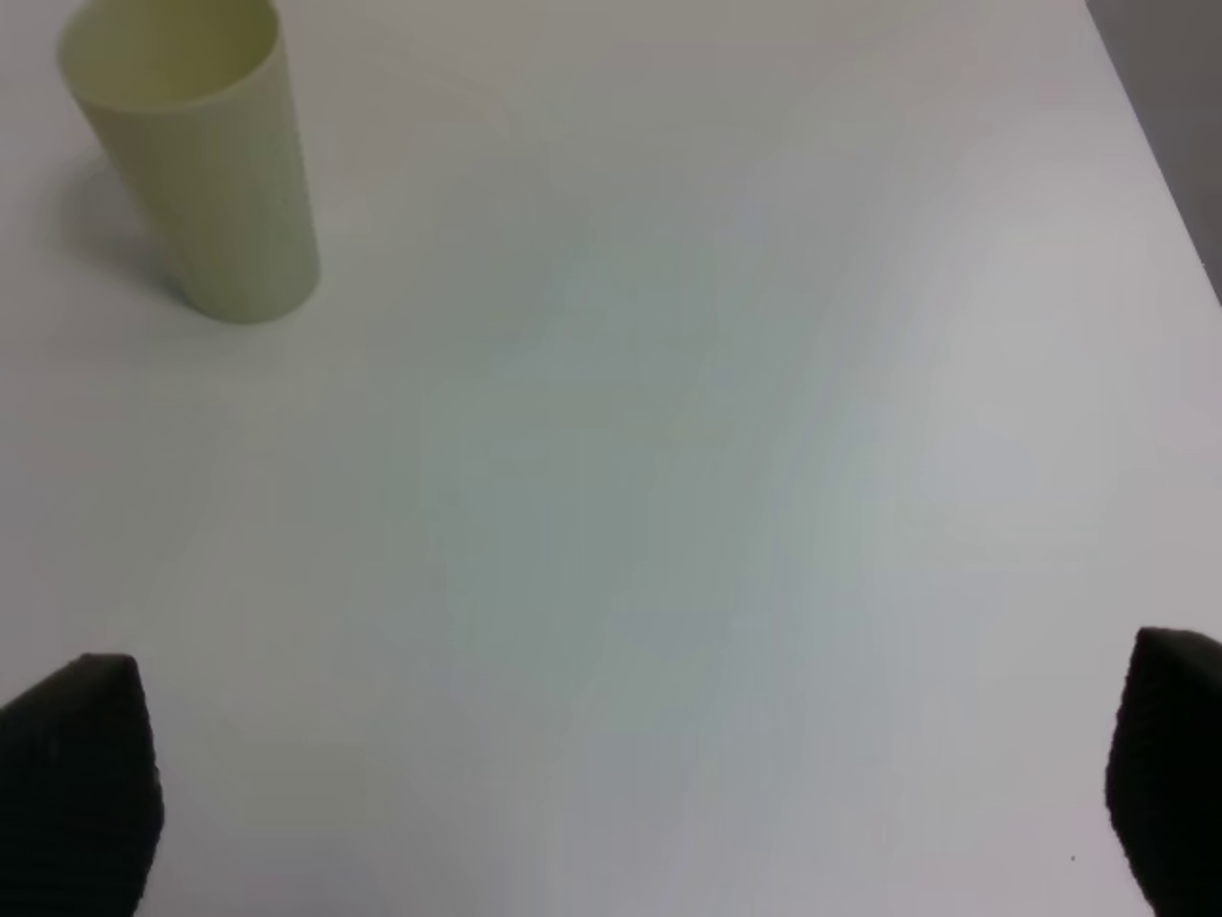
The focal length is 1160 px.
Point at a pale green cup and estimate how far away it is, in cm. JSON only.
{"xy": [176, 81], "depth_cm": 42.9}
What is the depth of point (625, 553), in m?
0.409
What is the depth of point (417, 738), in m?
0.362
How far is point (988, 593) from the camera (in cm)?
40.8
